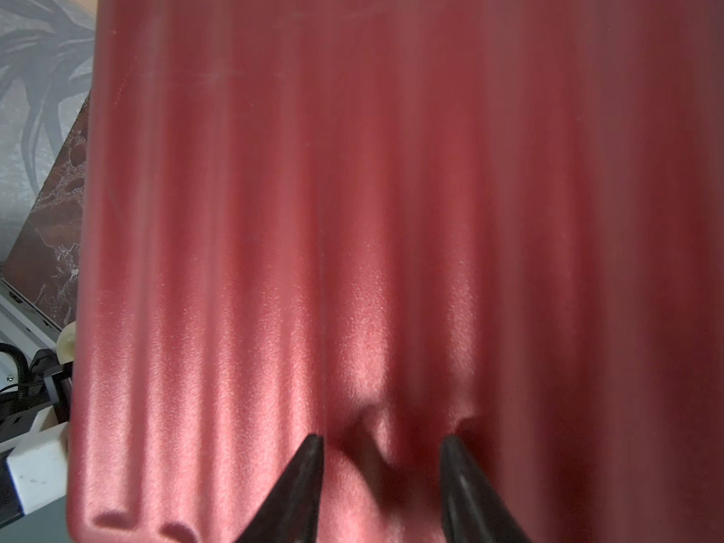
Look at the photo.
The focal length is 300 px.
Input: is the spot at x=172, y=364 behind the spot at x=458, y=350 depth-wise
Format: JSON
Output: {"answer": true}
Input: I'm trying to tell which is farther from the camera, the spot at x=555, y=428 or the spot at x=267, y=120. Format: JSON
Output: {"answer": "spot at x=267, y=120"}
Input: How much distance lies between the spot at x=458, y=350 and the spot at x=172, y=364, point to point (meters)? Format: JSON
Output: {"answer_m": 0.115}
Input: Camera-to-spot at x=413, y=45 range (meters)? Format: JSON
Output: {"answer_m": 0.112}
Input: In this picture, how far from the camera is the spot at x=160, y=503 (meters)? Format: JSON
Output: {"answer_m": 0.130}
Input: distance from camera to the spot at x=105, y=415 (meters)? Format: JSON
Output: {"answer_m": 0.136}
